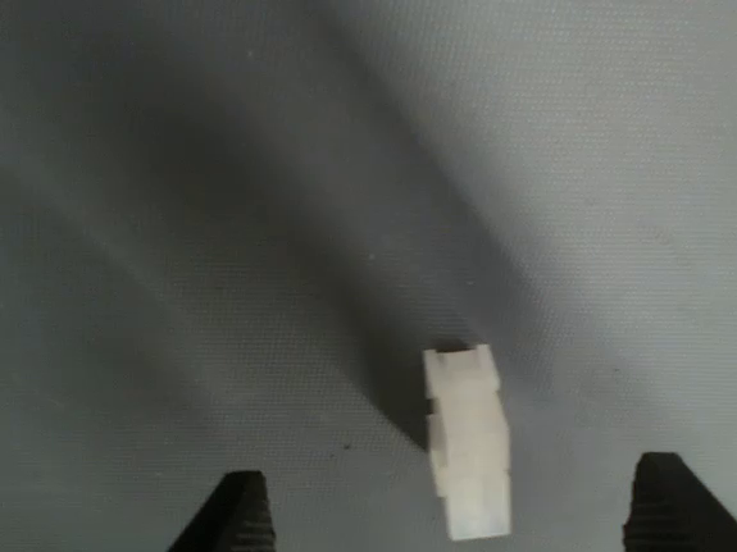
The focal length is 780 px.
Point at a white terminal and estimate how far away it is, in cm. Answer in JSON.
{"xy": [468, 428], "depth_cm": 12.5}
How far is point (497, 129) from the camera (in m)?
0.121
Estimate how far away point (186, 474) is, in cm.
14.8
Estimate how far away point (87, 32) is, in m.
0.112
